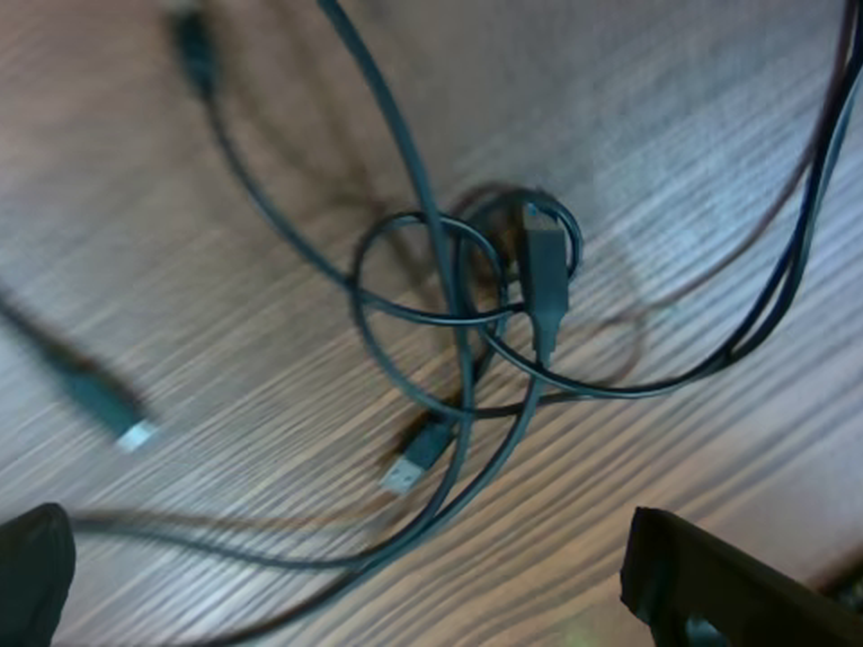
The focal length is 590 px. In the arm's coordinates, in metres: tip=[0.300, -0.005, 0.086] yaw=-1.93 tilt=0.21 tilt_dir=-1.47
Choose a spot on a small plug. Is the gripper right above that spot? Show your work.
Small plug: pixel (428, 443)
Spot straight below the gripper: (299, 332)
Error right in the image ≈ 0.044 m
Error up in the image ≈ -0.044 m
Image right, in the arm's axes = (cos(yaw), sin(yaw)) = (cos(-1.93), sin(-1.93)) = (-0.352, -0.936)
Image up, in the arm's axes = (-sin(yaw), cos(yaw)) = (0.936, -0.352)
Move = error right × image right + error up × image up = 0.044 × (-0.352, -0.936) + (-0.044) × (0.936, -0.352) = (-0.057, -0.026) m
Goal = tip + move = (0.300, -0.005) + (-0.057, -0.026) = (0.243, -0.031) m
Length of the move = √((-0.057)² + (-0.026)²) = 0.063 m
Lined up (within 0.02 m)? 0.063 ≥ 0.02, so no
